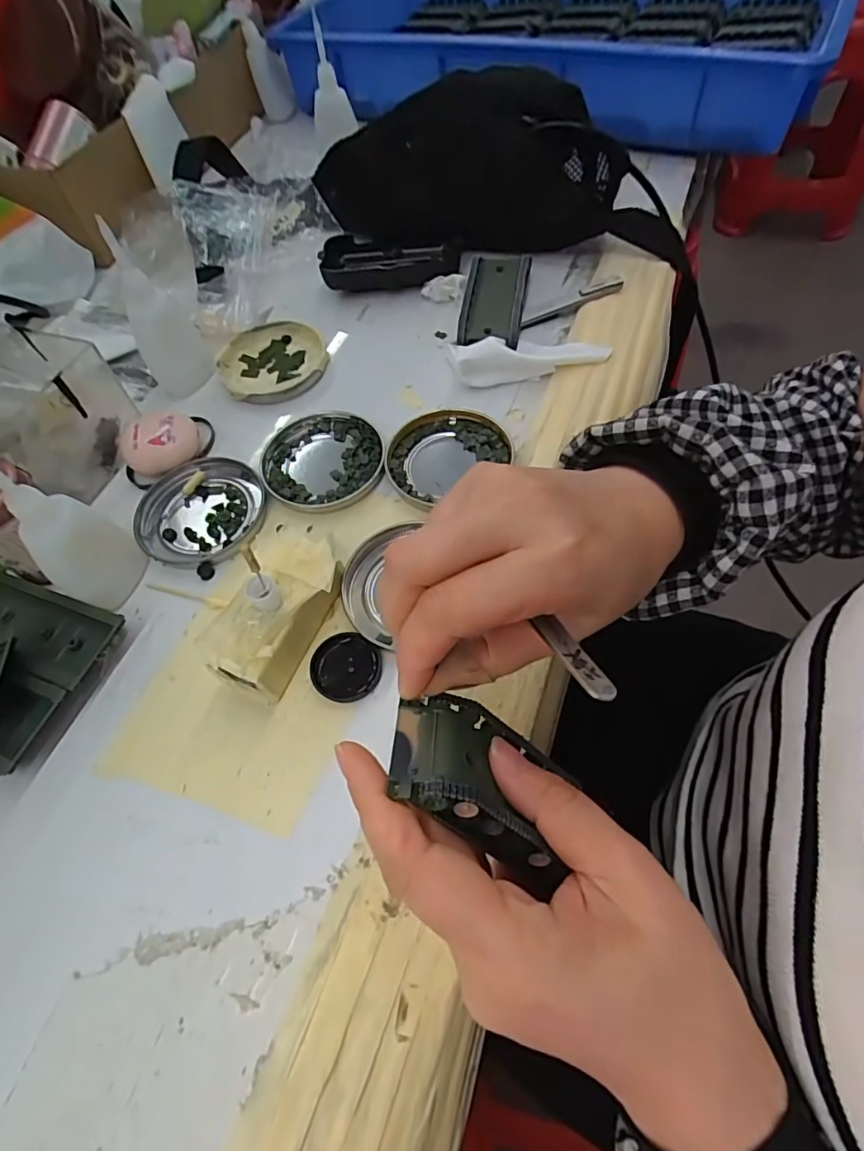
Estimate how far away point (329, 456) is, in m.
0.343
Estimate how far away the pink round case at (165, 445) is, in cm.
35.5
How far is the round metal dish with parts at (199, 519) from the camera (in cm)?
33.4
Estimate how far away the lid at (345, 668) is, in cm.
27.8
